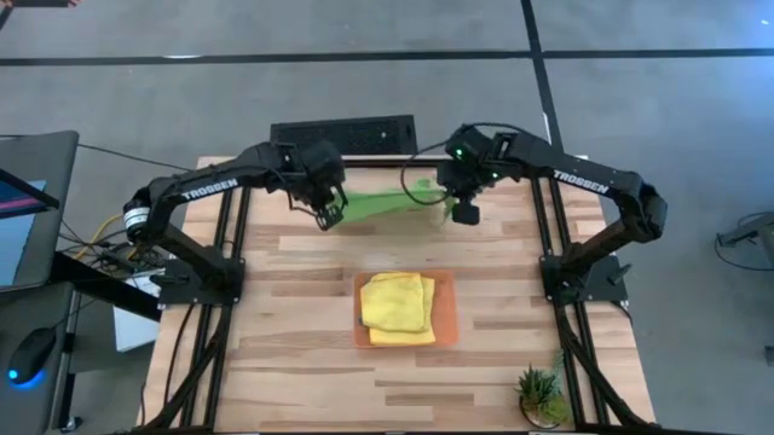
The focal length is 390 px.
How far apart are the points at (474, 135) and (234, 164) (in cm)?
43.3
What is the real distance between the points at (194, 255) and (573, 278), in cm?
86.9
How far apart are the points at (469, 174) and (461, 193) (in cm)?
5.7
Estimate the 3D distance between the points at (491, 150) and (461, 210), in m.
0.151
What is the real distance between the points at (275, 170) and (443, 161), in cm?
34.0
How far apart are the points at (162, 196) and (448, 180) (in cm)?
51.7
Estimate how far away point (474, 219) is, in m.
0.820
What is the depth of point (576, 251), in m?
0.892
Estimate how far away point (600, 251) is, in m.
0.818
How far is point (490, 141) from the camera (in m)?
0.722
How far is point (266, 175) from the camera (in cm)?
67.4
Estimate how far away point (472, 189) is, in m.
0.816
